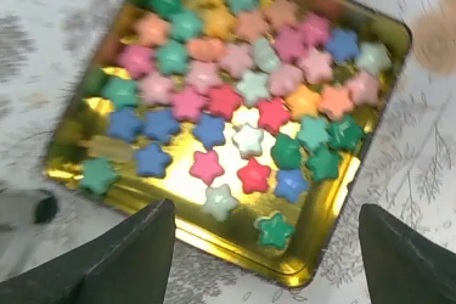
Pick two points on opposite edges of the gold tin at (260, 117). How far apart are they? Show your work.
Real size: about 18.0 cm
Endpoints: (100, 45), (358, 161)
Apparent size = sqrt((358 - 100)^2 + (161 - 45)^2) = 283 px
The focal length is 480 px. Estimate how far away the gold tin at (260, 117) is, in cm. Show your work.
Distance from the camera = focal length * real size / apparent size = 480 * 18.0 / 283 = 30.5 cm
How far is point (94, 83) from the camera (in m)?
0.300
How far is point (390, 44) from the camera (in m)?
0.308
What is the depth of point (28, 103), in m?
0.323
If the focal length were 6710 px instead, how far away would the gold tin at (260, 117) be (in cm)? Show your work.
Distance from the camera = focal length * real size / apparent size = 6710 * 18.0 / 283 = 426.8 cm
